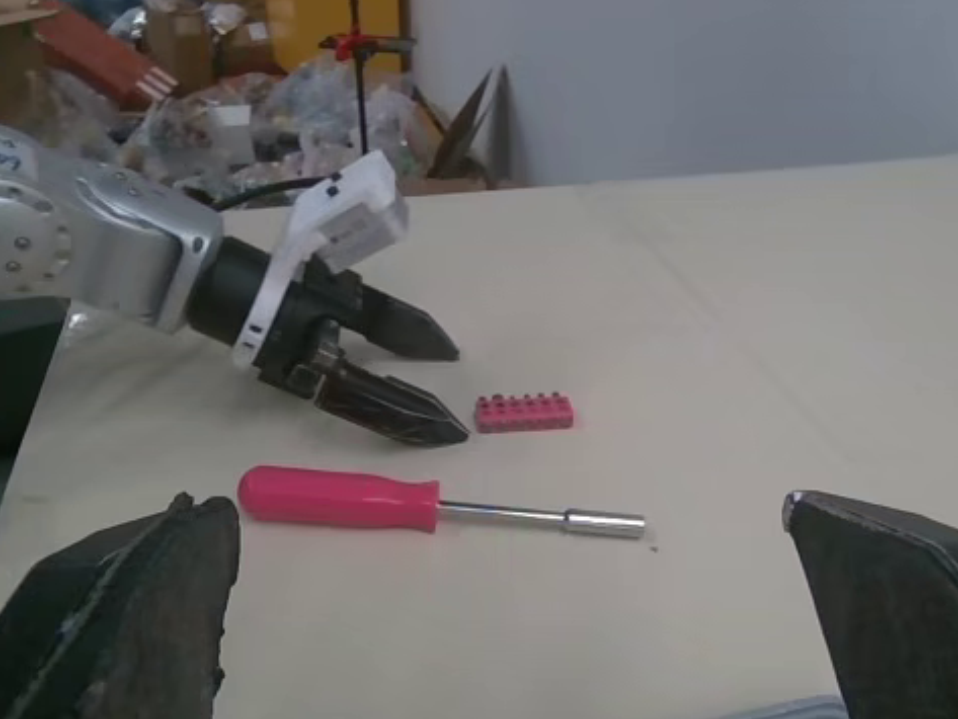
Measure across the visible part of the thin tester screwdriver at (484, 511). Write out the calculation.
True size: about 17.4 cm
Opposite edges: (239, 490), (644, 525)
Size in pixels = sqrt((644 - 239)^2 + (525 - 490)^2) = 407 px
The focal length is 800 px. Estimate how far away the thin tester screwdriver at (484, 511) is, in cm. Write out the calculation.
Depth = focal length * true size / size in pixels = 800 * 17.4 / 407 = 34.2 cm
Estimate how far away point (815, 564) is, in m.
0.097
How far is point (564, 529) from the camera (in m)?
0.345
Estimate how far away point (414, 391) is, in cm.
38.0
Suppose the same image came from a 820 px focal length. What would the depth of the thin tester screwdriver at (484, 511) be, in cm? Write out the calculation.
Depth = focal length * true size / size in pixels = 820 * 17.4 / 407 = 35.1 cm
